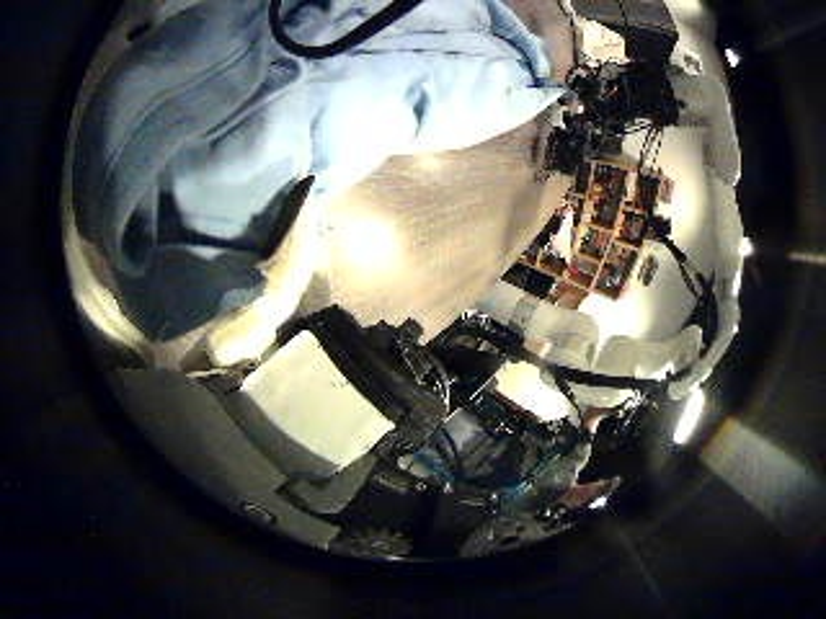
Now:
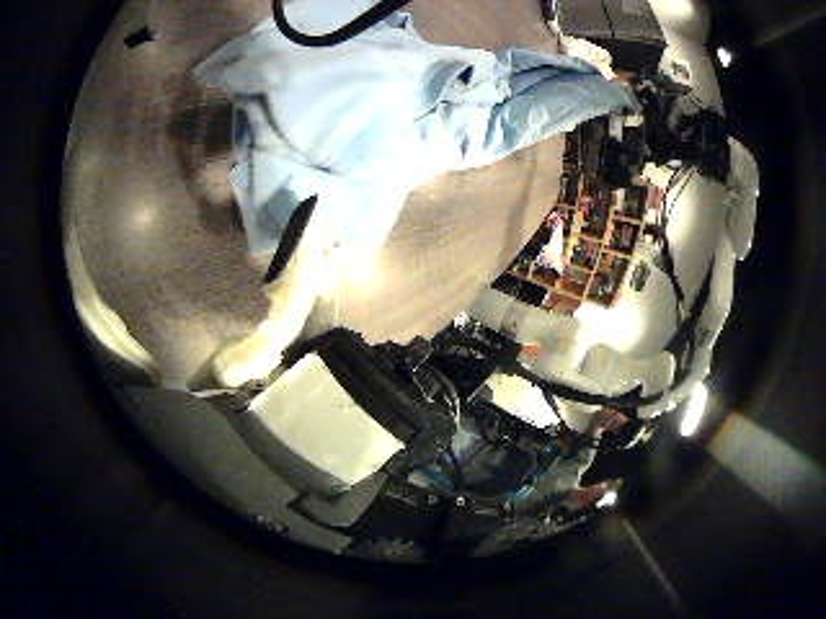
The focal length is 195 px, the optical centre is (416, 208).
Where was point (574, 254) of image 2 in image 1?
[583, 243]
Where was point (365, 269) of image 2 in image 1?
[362, 259]
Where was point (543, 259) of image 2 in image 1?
[551, 248]
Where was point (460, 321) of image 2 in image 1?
[469, 314]
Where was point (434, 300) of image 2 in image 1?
[442, 291]
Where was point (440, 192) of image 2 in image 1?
[448, 172]
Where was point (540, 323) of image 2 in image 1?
[550, 319]
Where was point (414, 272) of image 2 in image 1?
[418, 261]
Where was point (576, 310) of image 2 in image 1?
[583, 301]
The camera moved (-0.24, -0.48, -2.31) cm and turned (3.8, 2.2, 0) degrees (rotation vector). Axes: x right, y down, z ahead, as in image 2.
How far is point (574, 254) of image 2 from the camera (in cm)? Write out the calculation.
Match in image 1: (583, 243)
Lens distortion: too large to triangulate
Depth by eye ≈ 187.0 cm
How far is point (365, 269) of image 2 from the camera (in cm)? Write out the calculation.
Match in image 1: (362, 259)
Lens distortion: small
Without the rotation = (362, 259) rotated by (-3.8, -2.2, 0) degrees = (353, 274)
Parallax in x = 353 - 365 = -12 px
Pixels from centre = 353 - 416 = -63 px
Depth = (focal length · move right - pixels from centre · move ahead) / parallax = (195 · (-0.24) - (-63) · (-2.31)) / (-12) = (-46.8 - 145.53) / (-12) = -192.33 / (-12) = 16.0 cm
